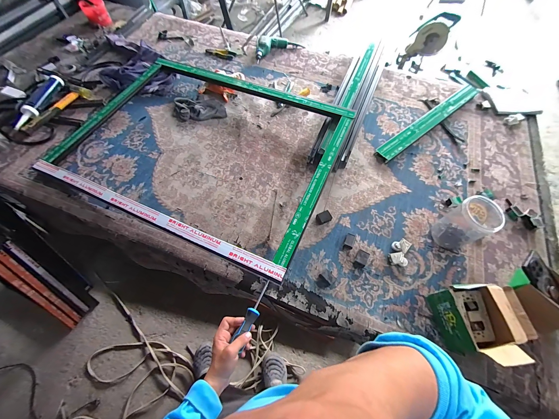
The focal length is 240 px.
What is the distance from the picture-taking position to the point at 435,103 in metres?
1.078

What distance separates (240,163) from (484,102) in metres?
1.135

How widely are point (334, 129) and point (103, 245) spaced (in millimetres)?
1395

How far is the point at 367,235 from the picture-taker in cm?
76.3

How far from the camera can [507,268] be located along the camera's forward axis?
28.46 inches

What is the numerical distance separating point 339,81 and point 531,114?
33.82 inches

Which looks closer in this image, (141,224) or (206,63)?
(141,224)

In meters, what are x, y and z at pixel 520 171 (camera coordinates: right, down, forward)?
(0.924, -0.147, 0.911)

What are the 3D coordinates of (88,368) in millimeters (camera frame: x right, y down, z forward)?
(-995, 829, 1240)

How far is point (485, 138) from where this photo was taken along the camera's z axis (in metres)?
1.005

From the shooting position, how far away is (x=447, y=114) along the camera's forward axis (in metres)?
1.024

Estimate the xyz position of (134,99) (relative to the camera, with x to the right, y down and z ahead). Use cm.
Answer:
(-64.1, -48.9, 105.5)

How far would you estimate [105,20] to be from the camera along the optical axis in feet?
4.762

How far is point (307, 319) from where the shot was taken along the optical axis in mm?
649

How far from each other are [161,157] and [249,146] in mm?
334

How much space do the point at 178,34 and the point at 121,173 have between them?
3.338ft

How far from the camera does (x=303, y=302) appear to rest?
25.89 inches

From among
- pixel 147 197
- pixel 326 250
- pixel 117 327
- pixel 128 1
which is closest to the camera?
pixel 326 250

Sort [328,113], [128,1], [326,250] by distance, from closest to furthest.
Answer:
[326,250] → [328,113] → [128,1]

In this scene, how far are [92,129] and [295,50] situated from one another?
104.9 centimetres

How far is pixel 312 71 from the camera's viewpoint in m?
1.198

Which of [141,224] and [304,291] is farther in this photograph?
[141,224]

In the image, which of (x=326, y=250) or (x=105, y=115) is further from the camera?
(x=105, y=115)
